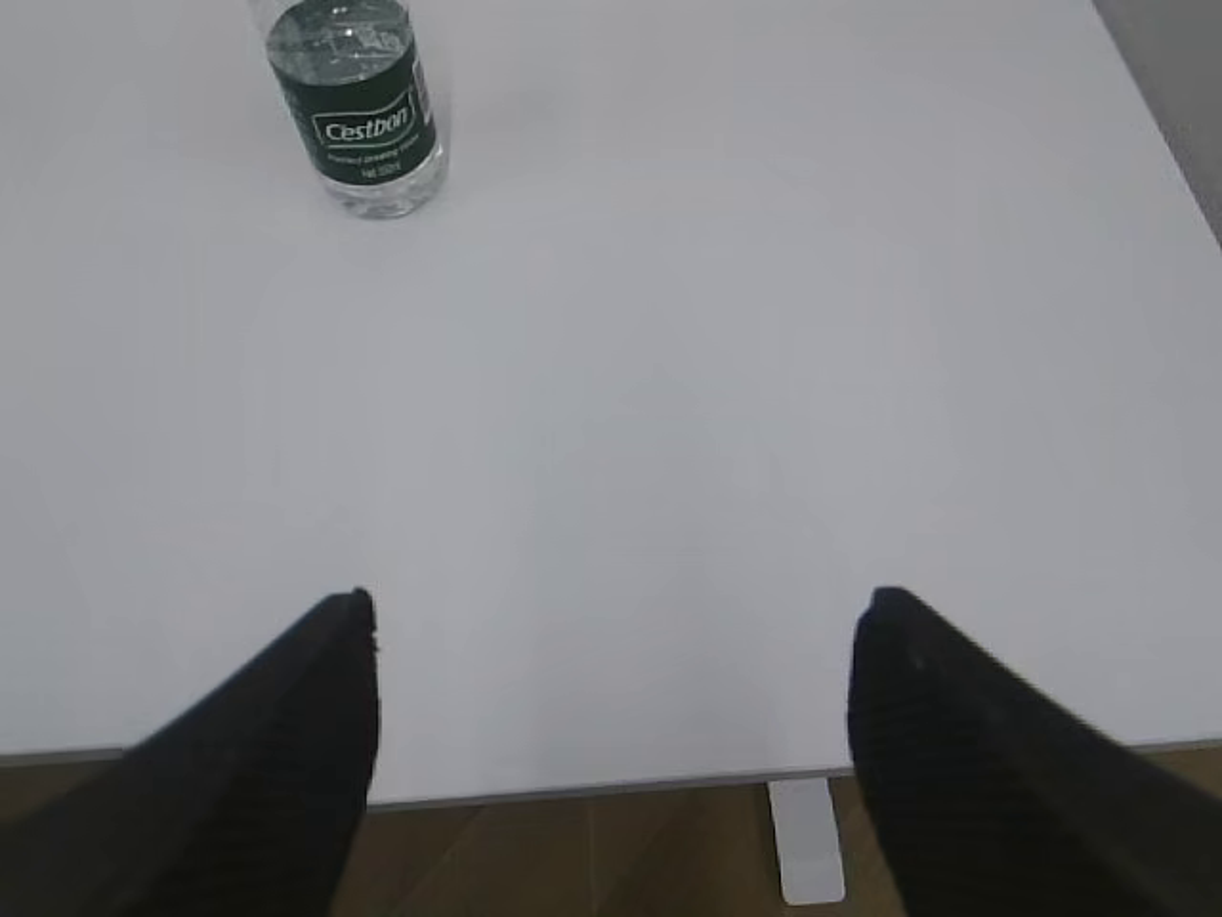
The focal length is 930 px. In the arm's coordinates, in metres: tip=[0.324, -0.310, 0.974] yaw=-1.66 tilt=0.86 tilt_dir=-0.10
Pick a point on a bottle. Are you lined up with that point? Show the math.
Bottle: at (340, 56)
Spot straight below the gripper: (586, 770)
Gap right in the picture ≈ -0.095 m
Gap up in the picture ≈ 0.255 m
Picture right, in the arm's axes = (cos(yaw), sin(yaw)) = (cos(-1.66), sin(-1.66)) = (-0.089, -0.996)
Picture up, in the arm's axes = (-sin(yaw), cos(yaw)) = (0.996, -0.089)
Move = gap right × picture right + gap up × picture up = -0.095 × (-0.089, -0.996) + 0.255 × (0.996, -0.089) = (0.262, 0.072) m
New position = tip + move = (0.324, -0.310) + (0.262, 0.072) = (0.586, -0.238) m
Length of the move = √(0.262² + 0.072²) = 0.272 m
Lined up (within 0.02 m)? 0.272 ≥ 0.02, so no
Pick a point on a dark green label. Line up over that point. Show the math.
Dark green label: at (367, 132)
Spot straight below the gripper: (586, 770)
Gap right in the picture ≈ -0.090 m
Gap up in the picture ≈ 0.247 m
Picture right, in the arm's axes = (cos(yaw), sin(yaw)) = (cos(-1.66), sin(-1.66)) = (-0.089, -0.996)
Picture up, in the arm's axes = (-sin(yaw), cos(yaw)) = (0.996, -0.089)
Move = gap right × picture right + gap up × picture up = -0.090 × (-0.089, -0.996) + 0.247 × (0.996, -0.089) = (0.254, 0.068) m
New position = tip + move = (0.324, -0.310) + (0.254, 0.068) = (0.578, -0.242) m
Length of the move = √(0.254² + 0.068²) = 0.263 m
Lined up already (within 0.02 m)? 0.263 ≥ 0.02, so no
